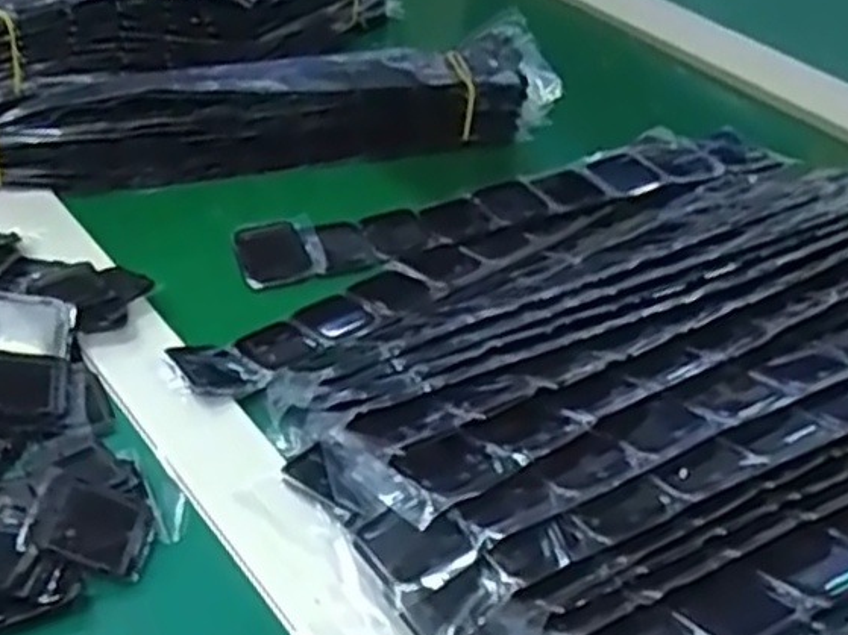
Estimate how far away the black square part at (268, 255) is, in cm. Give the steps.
Edges: (233, 255), (311, 255)
Real span ~ 3.9 cm
Span in pixels = 311 - 233 = 78 px
Focal length ~ 1000 px
Depth = focal length * real span / span in pixels = 1000 * 3.9 / 78 = 50.0 cm
